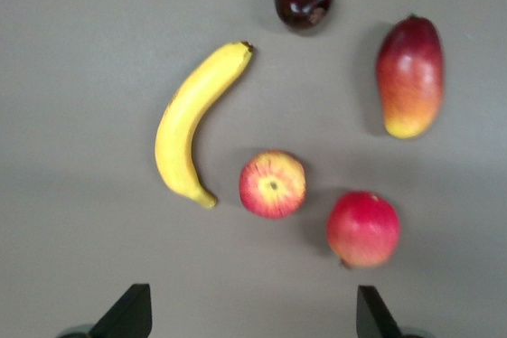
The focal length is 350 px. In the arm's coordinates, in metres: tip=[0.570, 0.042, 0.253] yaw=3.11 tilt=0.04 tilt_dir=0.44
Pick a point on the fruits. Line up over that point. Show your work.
Fruits: at (272, 186)
Going straight down, the gripper lands at: (273, 210)
Offset right in the picture ≈ -0.001 m
Offset up in the picture ≈ 0.026 m
Picture right, in the arm's axes = (cos(yaw), sin(yaw)) = (cos(3.11), sin(3.11)) = (-1.000, 0.032)
Picture up, in the arm's axes = (-sin(yaw), cos(yaw)) = (-0.032, -1.000)
Move = offset right × picture right + offset up × picture up = -0.001 × (-1.000, 0.032) + 0.026 × (-0.032, -1.000) = (0.000, -0.026) m
Target = tip + move = (0.570, 0.042) + (0.000, -0.026) = (0.570, 0.016) m
Length of the move = √(0.000² + (-0.026)²) = 0.026 m
Lined up before the move (within 0.02 m)? 0.026 ≥ 0.02, so no
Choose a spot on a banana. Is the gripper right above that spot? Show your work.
Banana: at (193, 124)
Going straight down, the gripper lands at: (273, 210)
Offset right in the picture ≈ -0.088 m
Offset up in the picture ≈ 0.092 m
Picture right, in the arm's axes = (cos(yaw), sin(yaw)) = (cos(3.11), sin(3.11)) = (-1.000, 0.032)
Picture up, in the arm's axes = (-sin(yaw), cos(yaw)) = (-0.032, -1.000)
Move = offset right × picture right + offset up × picture up = -0.088 × (-1.000, 0.032) + 0.092 × (-0.032, -1.000) = (0.085, -0.095) m
Target = tip + move = (0.570, 0.042) + (0.085, -0.095) = (0.655, -0.053) m
Length of the move = √(0.085² + (-0.095)²) = 0.127 m
Lined up (within 0.02 m)? 0.127 ≥ 0.02, so no
